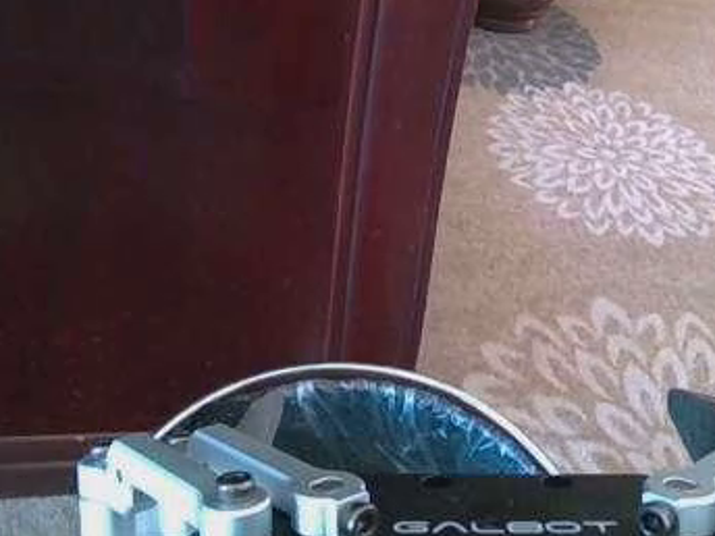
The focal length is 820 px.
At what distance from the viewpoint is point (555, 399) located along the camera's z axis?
742 mm

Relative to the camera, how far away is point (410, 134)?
489mm

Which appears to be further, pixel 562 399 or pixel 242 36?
pixel 562 399

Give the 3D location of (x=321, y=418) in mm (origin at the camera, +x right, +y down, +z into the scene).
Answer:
(-17, 76, 420)

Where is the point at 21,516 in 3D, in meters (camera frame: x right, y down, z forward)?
(-0.244, 0.181, 0.632)

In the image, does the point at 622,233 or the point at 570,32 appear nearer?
the point at 622,233

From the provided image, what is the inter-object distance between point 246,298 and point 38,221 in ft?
0.54

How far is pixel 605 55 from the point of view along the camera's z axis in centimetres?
120.9

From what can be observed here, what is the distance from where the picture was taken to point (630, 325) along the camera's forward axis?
0.82 m

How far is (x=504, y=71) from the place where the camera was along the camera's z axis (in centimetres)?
113.6

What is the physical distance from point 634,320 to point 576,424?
15.6cm

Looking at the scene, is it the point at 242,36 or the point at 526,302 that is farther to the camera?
the point at 526,302

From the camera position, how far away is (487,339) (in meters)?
0.78

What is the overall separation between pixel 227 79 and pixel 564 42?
0.82 m

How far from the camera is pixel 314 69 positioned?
482mm

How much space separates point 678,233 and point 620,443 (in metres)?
0.32

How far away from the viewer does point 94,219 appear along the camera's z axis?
61.8 centimetres
